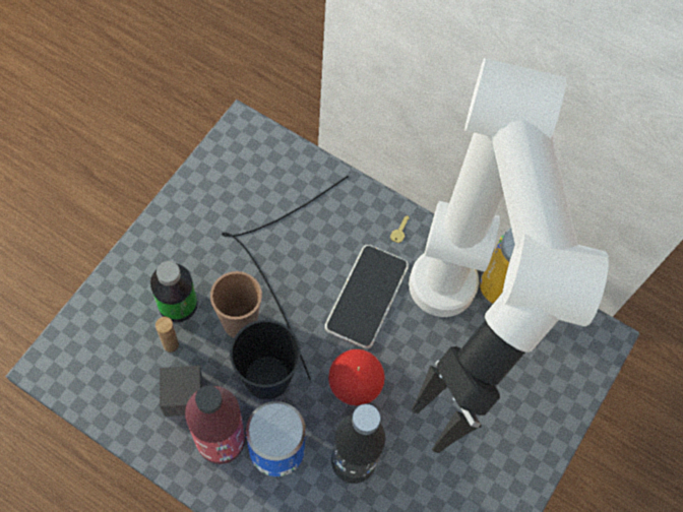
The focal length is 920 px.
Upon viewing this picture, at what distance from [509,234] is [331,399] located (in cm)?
33.0

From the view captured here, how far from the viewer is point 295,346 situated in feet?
3.94

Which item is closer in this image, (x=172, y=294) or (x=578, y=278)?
(x=578, y=278)

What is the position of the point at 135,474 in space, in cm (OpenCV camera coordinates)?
(-41.3, 44.0, 183.3)

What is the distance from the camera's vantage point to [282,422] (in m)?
1.14

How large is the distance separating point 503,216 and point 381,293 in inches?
23.84

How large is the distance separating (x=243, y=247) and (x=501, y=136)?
564 millimetres

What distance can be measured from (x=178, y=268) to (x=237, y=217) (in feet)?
0.63

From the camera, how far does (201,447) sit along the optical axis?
3.793 feet

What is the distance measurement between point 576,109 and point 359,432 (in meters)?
0.71

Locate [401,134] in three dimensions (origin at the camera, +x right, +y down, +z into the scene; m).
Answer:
(0.119, -0.240, 1.826)

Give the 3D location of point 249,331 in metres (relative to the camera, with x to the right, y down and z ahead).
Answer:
(-0.121, 0.099, 1.206)

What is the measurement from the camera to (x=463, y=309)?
1.32 meters

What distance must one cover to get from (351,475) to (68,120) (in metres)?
1.33

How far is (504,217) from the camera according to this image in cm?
185.9

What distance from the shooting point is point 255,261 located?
53.02 inches

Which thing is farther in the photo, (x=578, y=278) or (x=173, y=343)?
(x=173, y=343)

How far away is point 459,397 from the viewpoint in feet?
2.96

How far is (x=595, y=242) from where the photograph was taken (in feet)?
5.73

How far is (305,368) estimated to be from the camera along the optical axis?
1.28 meters
